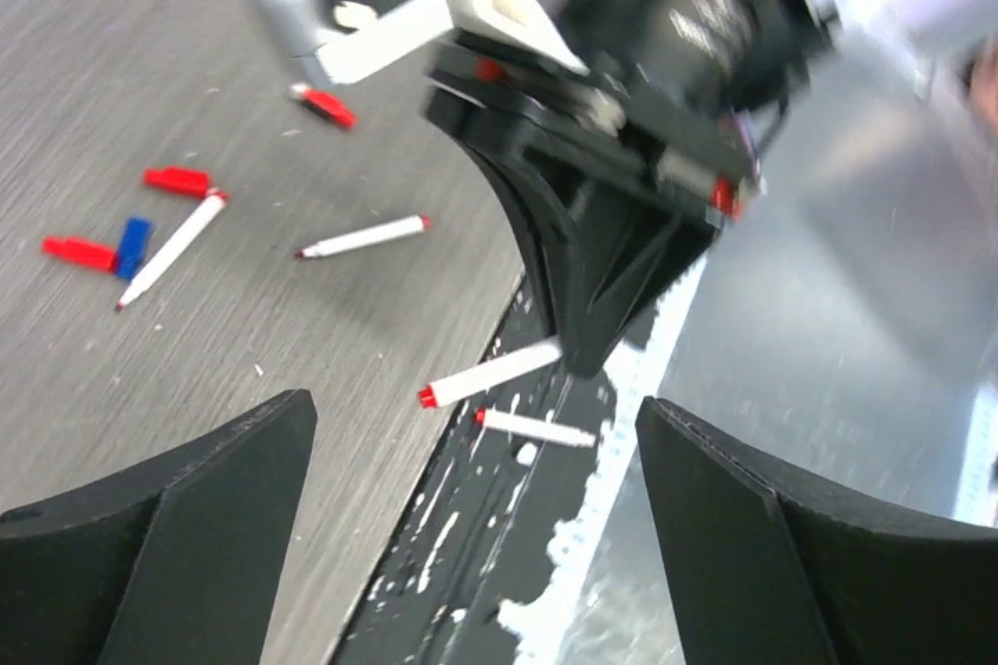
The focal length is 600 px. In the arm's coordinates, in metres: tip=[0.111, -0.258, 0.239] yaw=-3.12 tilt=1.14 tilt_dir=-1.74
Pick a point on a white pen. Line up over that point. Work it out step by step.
White pen: at (211, 207)
Going straight down, the gripper lands at: (330, 447)
Error right in the image: about -0.076 m
Error up in the image: about 0.133 m
Image right, in the arm's axes = (cos(yaw), sin(yaw)) = (cos(-3.12), sin(-3.12)) = (-1.000, -0.022)
Image up, in the arm's axes = (-sin(yaw), cos(yaw)) = (0.022, -1.000)
Move = error right * image right + error up * image up = -0.076 * (-1.000, -0.022) + 0.133 * (0.022, -1.000) = (0.079, -0.131) m
New position = tip + move = (0.111, -0.258) + (0.079, -0.131) = (0.190, -0.389) m
Distance to move = sqrt(0.079^2 + (-0.131)^2) = 0.153 m
Already lined up (within 0.02 m)? 0.153 >= 0.02, so no
